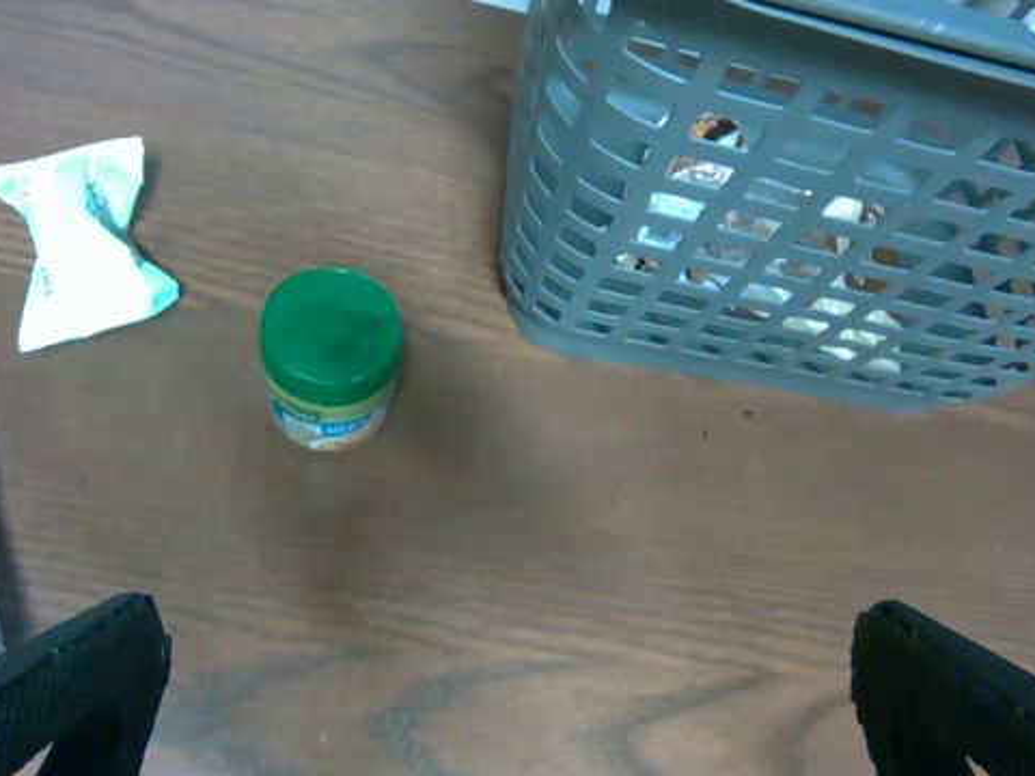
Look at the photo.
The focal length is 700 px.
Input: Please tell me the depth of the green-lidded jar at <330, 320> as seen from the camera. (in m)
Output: That's 0.331 m.
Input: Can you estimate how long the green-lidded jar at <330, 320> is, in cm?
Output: I'd guess 9.5 cm.
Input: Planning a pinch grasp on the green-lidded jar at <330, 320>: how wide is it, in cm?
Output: 6.2 cm or so.
